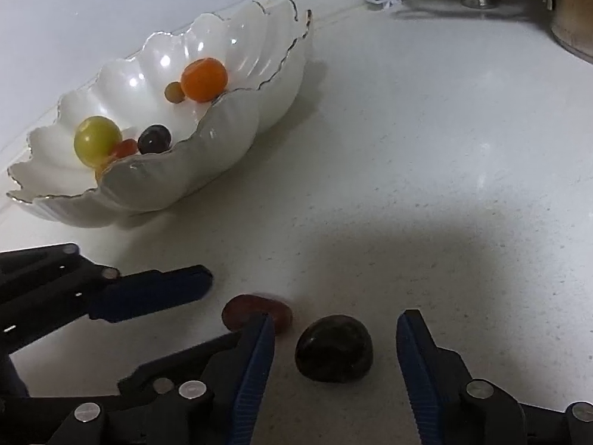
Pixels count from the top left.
<question>Estimate how far the green fruit at pixel (96,137) lies from the white scalloped bowl at pixel (258,43) in the physical scene. Answer in m. Leave out the unit.</question>
<answer>0.170</answer>
<question>Jaw opening for the dark wrinkled fruit at pixel (334,350) (m)? Leave out the unit.</question>
<answer>0.028</answer>
